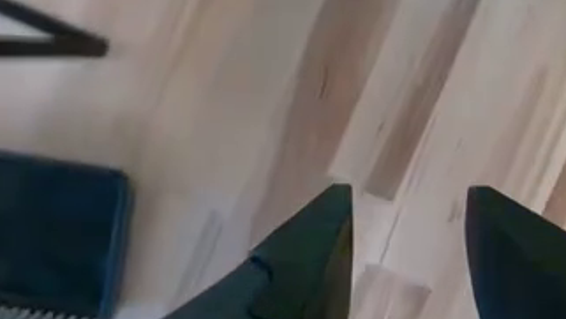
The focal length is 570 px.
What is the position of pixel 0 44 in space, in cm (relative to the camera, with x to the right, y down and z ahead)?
(-12.3, -5.1, 26.8)

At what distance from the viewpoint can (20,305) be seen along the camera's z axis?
38.6 centimetres

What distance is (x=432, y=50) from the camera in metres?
0.341

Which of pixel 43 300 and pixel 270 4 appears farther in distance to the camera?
pixel 43 300

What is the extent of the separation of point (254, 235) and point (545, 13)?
22.8cm

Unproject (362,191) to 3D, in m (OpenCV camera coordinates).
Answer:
(0.050, 0.020, 0.355)

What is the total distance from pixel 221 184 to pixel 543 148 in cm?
20.2

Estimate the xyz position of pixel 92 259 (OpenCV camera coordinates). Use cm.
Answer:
(-11.5, 6.1, 37.7)

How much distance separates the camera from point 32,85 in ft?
1.227

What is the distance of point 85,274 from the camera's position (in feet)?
1.240

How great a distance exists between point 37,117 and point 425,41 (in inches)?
9.61

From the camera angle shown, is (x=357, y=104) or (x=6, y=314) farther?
(x=6, y=314)

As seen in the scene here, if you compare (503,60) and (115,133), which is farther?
(115,133)

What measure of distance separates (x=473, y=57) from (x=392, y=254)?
133 mm

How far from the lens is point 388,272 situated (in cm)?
35.7

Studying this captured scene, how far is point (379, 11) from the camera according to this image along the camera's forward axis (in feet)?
1.125

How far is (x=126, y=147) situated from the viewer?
371 millimetres

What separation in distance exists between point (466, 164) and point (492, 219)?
0.892 ft

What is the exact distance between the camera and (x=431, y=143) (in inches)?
13.64

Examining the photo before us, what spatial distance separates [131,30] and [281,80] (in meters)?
0.097

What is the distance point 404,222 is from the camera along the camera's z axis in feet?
1.159
